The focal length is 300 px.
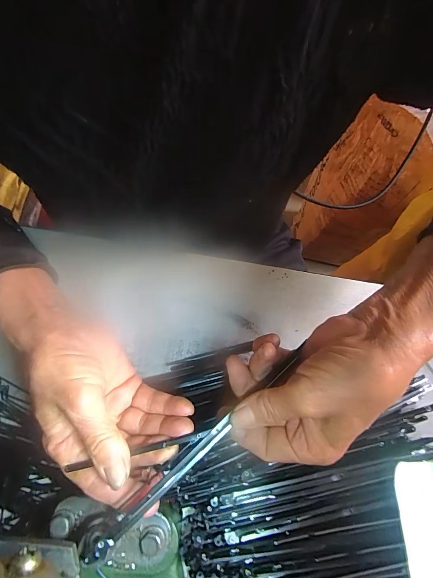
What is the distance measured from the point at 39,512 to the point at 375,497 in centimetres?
24.7

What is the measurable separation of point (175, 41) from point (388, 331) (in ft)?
0.571

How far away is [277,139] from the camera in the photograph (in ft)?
0.578

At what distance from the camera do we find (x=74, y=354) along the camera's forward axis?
0.637 feet

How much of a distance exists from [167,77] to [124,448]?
0.208 m

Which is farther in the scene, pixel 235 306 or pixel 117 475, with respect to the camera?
pixel 235 306

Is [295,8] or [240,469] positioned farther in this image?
[240,469]

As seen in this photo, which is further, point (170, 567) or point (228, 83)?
point (170, 567)

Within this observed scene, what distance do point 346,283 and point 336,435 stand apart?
0.169 m

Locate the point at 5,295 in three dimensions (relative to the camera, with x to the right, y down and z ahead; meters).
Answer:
(-0.154, 0.005, 0.215)

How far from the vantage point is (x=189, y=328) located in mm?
279

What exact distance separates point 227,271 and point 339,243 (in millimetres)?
749

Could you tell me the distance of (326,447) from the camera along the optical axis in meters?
0.169

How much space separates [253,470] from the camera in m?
0.211

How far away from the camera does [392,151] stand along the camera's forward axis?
1.898 ft

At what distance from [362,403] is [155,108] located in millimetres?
186

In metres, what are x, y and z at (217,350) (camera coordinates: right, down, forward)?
(0.001, 0.056, 0.271)

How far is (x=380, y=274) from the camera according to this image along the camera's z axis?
515 mm

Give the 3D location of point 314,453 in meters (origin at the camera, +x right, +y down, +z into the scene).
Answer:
(0.058, 0.097, 0.173)

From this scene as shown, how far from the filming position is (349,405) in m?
0.154

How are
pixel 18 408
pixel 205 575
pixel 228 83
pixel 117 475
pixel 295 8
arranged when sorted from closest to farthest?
pixel 295 8 → pixel 228 83 → pixel 117 475 → pixel 205 575 → pixel 18 408

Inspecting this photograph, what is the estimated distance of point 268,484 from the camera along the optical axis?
0.706 feet

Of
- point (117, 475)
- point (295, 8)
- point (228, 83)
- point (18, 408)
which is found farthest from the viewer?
point (18, 408)
